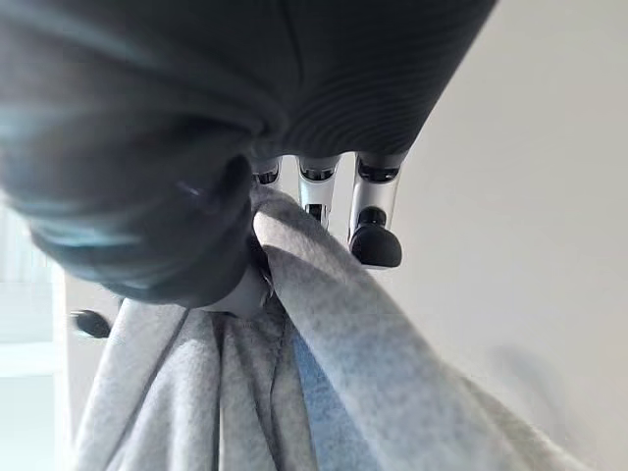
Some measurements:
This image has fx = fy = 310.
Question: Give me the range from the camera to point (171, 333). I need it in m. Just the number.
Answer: 0.098

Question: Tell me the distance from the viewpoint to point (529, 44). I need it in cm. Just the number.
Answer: 46.2

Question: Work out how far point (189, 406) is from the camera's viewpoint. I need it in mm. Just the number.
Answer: 82

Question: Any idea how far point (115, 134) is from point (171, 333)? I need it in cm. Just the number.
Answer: 6.5

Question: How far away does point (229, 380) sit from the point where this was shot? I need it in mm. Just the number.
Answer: 89

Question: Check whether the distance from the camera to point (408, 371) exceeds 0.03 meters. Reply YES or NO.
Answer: YES

